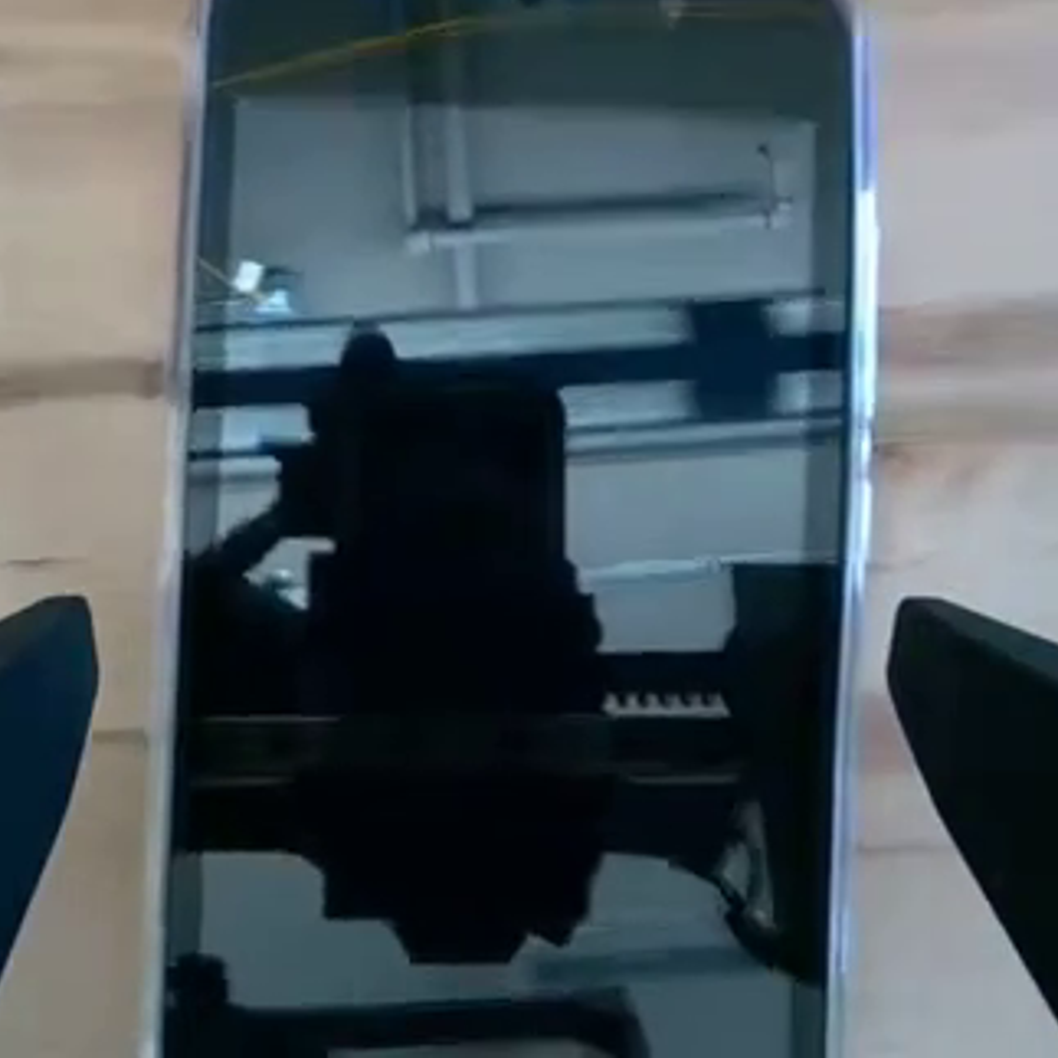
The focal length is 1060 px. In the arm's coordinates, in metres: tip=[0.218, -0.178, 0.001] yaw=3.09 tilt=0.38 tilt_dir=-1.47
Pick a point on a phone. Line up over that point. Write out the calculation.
Phone: at (512, 470)
Going straight down, the gripper lands at: (501, 631)
Error right in the picture ≈ 0.001 m
Error up in the picture ≈ 0.018 m
Picture right, in the arm's axes = (cos(yaw), sin(yaw)) = (cos(3.09), sin(3.09)) = (-0.999, 0.052)
Picture up, in the arm's axes = (-sin(yaw), cos(yaw)) = (-0.052, -0.999)
Move = error right × picture right + error up × picture up = 0.001 × (-0.999, 0.052) + 0.018 × (-0.052, -0.999) = (-0.002, -0.018) m
Goal = tip + move = (0.218, -0.178) + (-0.002, -0.018) = (0.216, -0.196) m
Distance to move = √((-0.002)² + (-0.018)²) = 0.018 m
Lined up already (within 0.02 m)? 0.018 < 0.02, so yes
